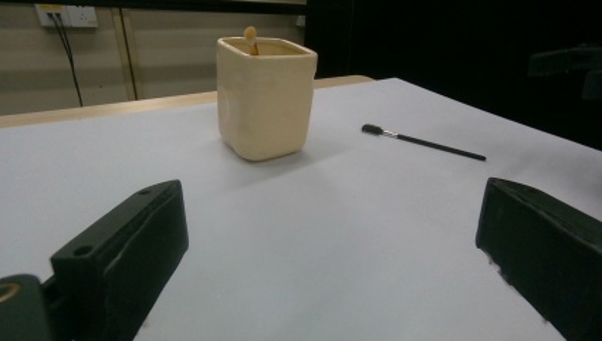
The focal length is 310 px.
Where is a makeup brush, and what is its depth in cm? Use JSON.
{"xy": [372, 130], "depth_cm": 42.3}
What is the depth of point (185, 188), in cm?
27.7
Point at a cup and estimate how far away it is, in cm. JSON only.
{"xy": [264, 81], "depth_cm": 27.3}
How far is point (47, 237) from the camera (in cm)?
21.2
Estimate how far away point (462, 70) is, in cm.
112.3
